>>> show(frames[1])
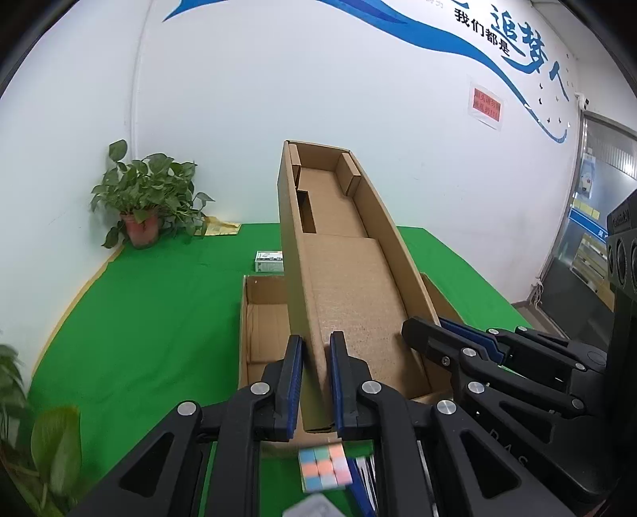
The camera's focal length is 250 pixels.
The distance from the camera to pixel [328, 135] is 835 millimeters.
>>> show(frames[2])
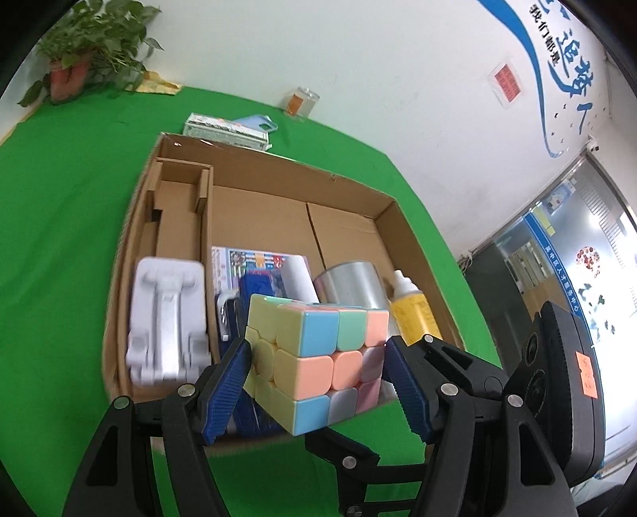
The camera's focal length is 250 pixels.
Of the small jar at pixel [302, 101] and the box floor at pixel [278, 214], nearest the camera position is the box floor.
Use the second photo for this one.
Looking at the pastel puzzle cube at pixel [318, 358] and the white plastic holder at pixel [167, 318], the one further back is the white plastic holder.
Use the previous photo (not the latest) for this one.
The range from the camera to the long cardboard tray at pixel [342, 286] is 175 millimeters.
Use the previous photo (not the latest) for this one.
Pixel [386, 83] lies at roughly 744 millimeters from the camera.
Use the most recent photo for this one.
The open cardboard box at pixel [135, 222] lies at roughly 180 millimeters from the camera.
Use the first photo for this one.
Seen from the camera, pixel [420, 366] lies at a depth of 147 millimeters.
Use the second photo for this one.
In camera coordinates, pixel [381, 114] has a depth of 801 millimeters.
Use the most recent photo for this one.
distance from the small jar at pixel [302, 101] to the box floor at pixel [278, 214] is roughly 519 millimeters
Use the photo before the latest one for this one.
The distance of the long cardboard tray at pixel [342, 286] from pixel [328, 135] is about 858 millimeters.
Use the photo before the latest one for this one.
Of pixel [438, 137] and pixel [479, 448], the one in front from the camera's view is pixel [479, 448].
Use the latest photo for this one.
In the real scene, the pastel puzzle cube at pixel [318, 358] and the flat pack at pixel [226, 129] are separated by 496 millimeters, point to point.
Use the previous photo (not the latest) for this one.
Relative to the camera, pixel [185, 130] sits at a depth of 691 millimeters.
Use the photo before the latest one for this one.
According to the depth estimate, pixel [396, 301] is 175 millimeters from the camera.
